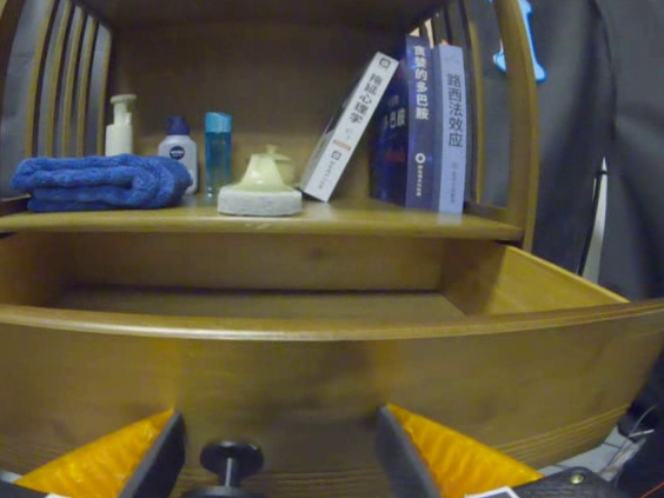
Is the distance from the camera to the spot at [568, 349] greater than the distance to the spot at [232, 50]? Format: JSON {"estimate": false}
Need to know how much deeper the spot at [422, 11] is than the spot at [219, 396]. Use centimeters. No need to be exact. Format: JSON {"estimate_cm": 37}
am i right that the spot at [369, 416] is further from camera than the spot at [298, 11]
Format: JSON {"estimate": false}
